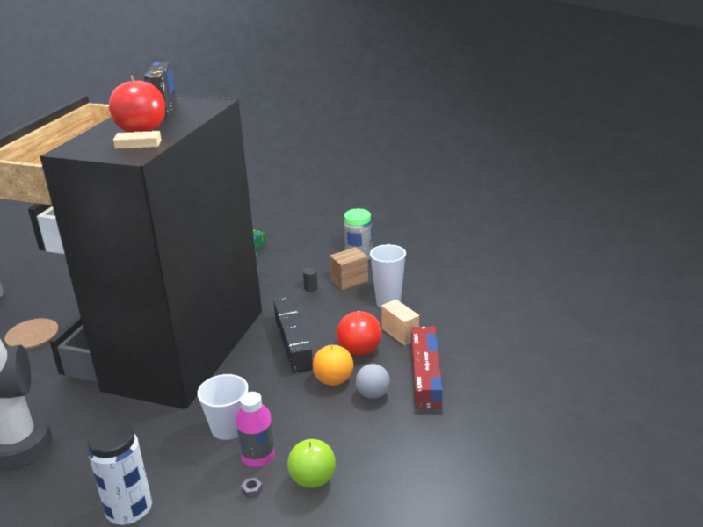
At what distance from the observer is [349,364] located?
127.2cm

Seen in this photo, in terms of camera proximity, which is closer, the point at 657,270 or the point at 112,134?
the point at 112,134

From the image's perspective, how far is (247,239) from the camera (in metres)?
1.394

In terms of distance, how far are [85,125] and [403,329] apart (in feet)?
2.258

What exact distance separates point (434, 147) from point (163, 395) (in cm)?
127.9

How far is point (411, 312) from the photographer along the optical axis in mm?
1388

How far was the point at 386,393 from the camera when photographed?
127.2 cm

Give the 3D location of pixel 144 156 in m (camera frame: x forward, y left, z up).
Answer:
(1.070, 0.295, 0.152)

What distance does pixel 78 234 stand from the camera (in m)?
1.137

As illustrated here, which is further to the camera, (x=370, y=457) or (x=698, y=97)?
(x=698, y=97)

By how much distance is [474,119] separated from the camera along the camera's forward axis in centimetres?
245.7

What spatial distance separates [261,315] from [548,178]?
3.102 ft

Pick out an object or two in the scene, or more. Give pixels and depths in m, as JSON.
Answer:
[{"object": "block", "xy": [137, 140], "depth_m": 1.097}, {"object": "box", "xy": [293, 335], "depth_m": 1.344}]

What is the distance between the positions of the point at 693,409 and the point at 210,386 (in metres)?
0.776

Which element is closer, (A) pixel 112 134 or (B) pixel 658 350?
(A) pixel 112 134

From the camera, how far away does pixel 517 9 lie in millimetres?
3916

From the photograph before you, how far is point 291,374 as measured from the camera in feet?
4.346

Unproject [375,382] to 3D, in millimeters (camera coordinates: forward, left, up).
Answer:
(1227, -39, -194)
